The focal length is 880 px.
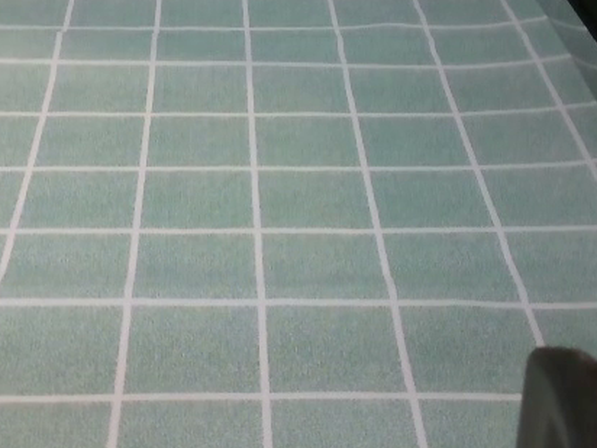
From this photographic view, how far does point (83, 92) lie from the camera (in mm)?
418

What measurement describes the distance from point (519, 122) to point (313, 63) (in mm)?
106

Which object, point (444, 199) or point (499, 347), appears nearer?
point (499, 347)

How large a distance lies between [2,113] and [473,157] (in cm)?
21.6

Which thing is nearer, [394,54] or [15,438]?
[15,438]

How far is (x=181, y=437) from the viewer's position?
281 millimetres

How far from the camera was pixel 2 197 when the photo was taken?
0.359 metres

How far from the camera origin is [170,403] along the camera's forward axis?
0.290 metres

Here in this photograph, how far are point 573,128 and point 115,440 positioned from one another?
253mm

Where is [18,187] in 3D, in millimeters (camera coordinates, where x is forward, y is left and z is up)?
(364, 117, 15)

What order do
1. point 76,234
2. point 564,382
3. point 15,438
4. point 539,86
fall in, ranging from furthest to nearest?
1. point 539,86
2. point 76,234
3. point 15,438
4. point 564,382

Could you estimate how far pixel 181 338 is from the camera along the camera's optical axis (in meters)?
0.310

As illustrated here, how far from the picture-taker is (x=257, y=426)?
28.5 cm

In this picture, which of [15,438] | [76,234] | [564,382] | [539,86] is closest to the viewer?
[564,382]

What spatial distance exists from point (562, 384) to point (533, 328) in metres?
0.225

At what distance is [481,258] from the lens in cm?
34.6

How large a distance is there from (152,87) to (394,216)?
0.141 meters

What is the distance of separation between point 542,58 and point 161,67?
19.4cm

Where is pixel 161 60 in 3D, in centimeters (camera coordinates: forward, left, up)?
(44.2, 6.9, 8.3)

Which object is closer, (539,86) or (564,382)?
(564,382)

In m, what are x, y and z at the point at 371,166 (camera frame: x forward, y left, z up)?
(0.387, -0.032, 0.025)

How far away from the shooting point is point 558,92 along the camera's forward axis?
1.426 ft

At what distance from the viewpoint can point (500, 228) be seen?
360 millimetres
